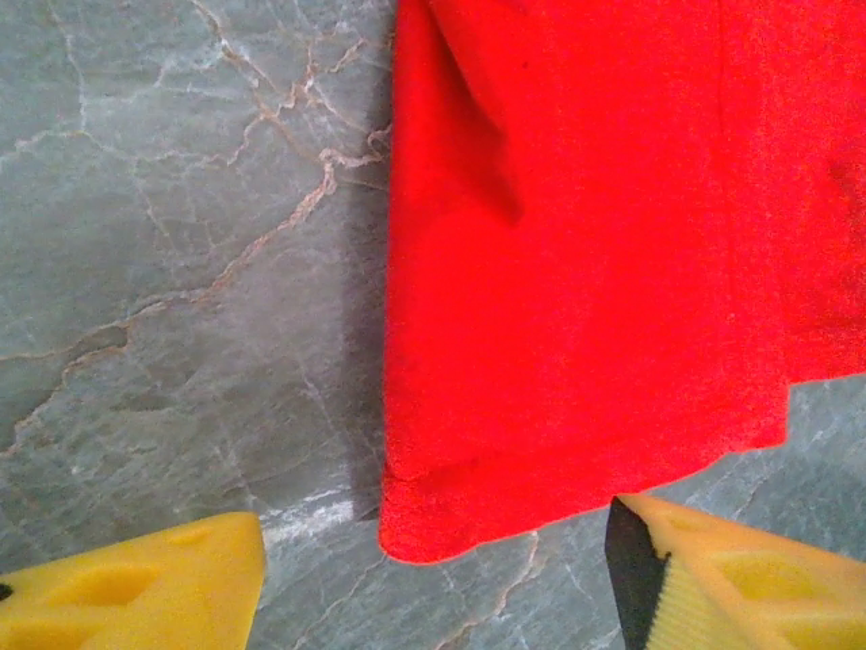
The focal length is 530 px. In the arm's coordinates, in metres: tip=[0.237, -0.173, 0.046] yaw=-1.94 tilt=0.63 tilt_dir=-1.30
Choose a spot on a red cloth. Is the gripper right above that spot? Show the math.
Red cloth: at (629, 179)
Where the gripper would land: (357, 462)
Offset right in the picture ~ 0.077 m
Offset up in the picture ~ 0.069 m
Picture right, in the arm's axes = (cos(yaw), sin(yaw)) = (cos(-1.94), sin(-1.94)) = (-0.361, -0.933)
Picture up, in the arm's axes = (-sin(yaw), cos(yaw)) = (0.933, -0.361)
Move = offset right * picture right + offset up * picture up = 0.077 * (-0.361, -0.933) + 0.069 * (0.933, -0.361) = (0.037, -0.097) m
Goal = tip + move = (0.237, -0.173) + (0.037, -0.097) = (0.274, -0.270) m
Distance to move = sqrt(0.037**2 + (-0.097)**2) = 0.104 m
Lined up (within 0.02 m)? 0.104 >= 0.02, so no
